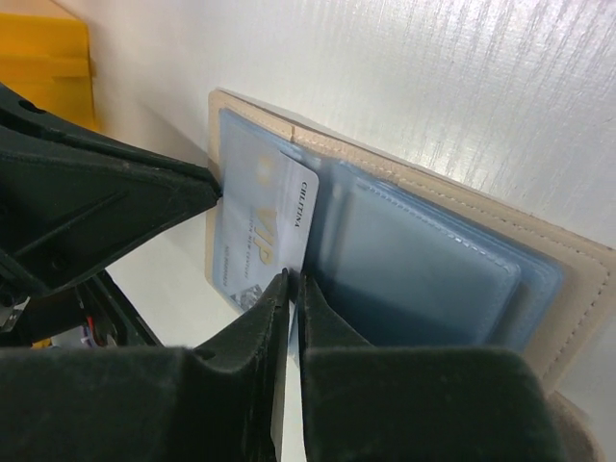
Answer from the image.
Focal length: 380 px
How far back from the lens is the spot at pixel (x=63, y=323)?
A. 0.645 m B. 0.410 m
B. 0.410 m
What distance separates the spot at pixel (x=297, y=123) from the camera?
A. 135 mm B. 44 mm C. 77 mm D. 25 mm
A. 135 mm
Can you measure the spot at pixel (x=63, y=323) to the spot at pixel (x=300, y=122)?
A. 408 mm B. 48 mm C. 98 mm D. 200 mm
A. 408 mm
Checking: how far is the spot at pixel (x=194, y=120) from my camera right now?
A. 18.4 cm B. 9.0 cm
A. 18.4 cm
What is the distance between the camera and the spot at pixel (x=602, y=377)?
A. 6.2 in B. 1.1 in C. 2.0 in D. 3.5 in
D. 3.5 in
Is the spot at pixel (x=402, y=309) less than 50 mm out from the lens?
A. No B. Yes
A. No
